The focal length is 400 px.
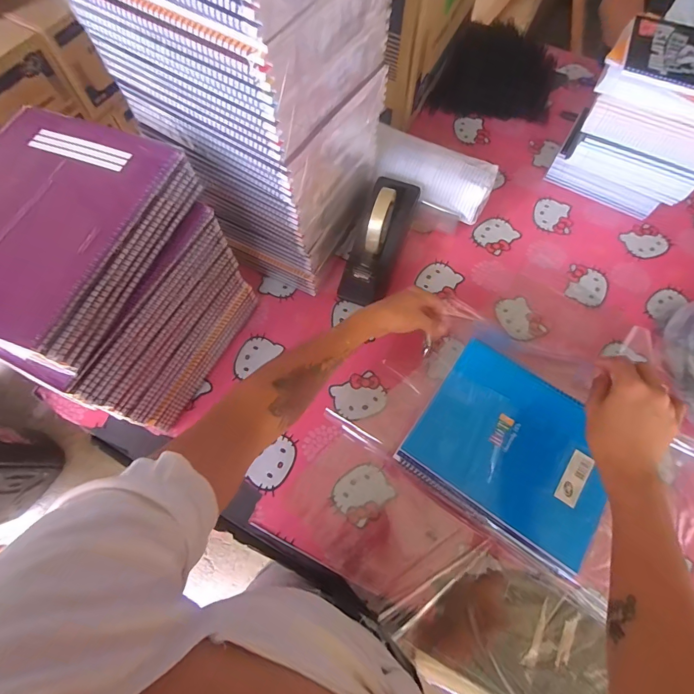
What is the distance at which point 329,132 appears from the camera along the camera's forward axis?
45.2 cm

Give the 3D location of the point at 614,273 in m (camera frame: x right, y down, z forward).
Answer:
(0.480, -0.132, 0.710)

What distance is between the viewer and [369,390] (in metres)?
0.62

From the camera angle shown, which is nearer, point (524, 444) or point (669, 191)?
point (524, 444)

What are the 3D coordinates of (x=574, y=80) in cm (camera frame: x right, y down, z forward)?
(52.0, -60.8, 90.5)

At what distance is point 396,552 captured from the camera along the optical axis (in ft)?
1.76

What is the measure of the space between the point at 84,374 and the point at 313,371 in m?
0.23

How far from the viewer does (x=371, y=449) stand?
58.3cm

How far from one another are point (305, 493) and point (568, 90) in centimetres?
100.8

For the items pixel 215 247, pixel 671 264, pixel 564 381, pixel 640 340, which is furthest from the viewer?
pixel 671 264

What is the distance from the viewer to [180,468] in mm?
293

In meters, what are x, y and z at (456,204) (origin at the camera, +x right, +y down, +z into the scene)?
(0.190, -0.247, 0.688)

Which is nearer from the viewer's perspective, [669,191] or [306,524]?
[306,524]

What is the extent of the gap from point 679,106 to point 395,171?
426 millimetres

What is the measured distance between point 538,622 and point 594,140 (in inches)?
29.52

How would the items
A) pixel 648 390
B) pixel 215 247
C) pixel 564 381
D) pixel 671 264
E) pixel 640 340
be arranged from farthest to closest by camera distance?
1. pixel 671 264
2. pixel 640 340
3. pixel 564 381
4. pixel 215 247
5. pixel 648 390

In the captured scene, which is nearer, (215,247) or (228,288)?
(215,247)

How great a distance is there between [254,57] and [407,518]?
546 millimetres

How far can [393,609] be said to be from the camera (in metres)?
0.51

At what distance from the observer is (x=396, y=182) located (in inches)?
26.12

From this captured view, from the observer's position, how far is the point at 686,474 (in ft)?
1.90

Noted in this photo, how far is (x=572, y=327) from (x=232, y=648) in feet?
2.16

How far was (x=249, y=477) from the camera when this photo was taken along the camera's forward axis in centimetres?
56.8
